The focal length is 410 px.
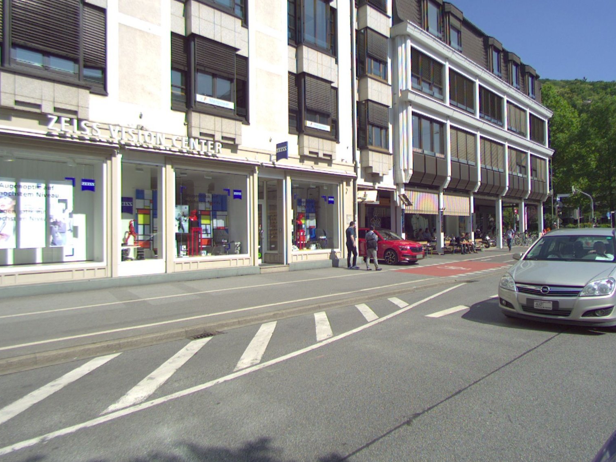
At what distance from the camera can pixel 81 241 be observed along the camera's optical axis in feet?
37.2

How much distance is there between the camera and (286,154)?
44.9 feet

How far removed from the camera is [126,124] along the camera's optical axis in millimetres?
11007

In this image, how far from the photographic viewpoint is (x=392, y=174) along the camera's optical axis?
66.6 ft

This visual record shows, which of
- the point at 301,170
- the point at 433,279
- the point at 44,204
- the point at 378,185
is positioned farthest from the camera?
the point at 378,185

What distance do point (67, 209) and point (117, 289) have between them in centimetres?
242

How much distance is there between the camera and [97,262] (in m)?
10.6

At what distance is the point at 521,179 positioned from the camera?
30.6 meters

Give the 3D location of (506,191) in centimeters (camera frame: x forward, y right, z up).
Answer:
(2886, 1424, 272)

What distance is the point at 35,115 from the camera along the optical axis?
9547mm

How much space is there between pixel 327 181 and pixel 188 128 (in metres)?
6.16

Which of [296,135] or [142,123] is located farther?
[296,135]

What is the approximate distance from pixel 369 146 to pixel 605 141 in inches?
2828

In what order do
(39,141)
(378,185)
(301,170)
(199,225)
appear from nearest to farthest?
(39,141) < (199,225) < (301,170) < (378,185)

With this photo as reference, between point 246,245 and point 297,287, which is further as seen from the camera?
point 246,245

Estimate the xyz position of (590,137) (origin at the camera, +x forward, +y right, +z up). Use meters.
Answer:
(74.14, 52.35, 16.54)

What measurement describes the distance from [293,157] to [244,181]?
2203 millimetres

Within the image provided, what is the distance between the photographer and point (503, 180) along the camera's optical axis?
1109 inches

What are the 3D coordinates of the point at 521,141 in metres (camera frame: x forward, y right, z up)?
(30.53, 16.28, 6.51)

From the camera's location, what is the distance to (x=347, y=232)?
51.6 feet

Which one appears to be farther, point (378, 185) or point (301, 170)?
point (378, 185)

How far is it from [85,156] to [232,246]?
5.67m

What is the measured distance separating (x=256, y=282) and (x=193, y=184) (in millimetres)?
7892
